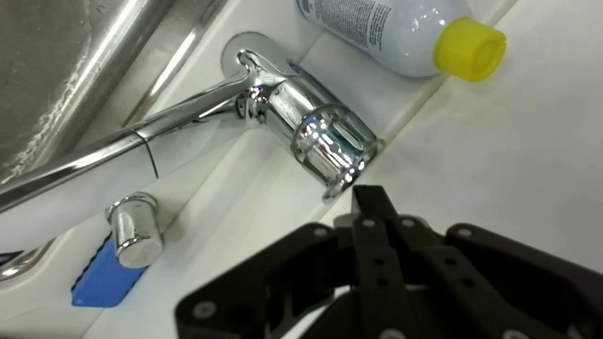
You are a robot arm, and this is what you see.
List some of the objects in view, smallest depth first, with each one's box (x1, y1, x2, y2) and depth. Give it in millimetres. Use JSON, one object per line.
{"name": "white bottle", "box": [294, 0, 506, 82], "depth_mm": 222}
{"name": "metal cylinder", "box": [291, 103, 383, 203], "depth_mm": 222}
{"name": "chrome faucet", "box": [0, 33, 383, 253], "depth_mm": 262}
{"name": "metal cylinder", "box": [106, 192, 163, 268], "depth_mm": 333}
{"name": "stainless steel sink", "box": [0, 0, 226, 282], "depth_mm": 388}
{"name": "blue sponge", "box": [72, 234, 147, 308], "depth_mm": 395}

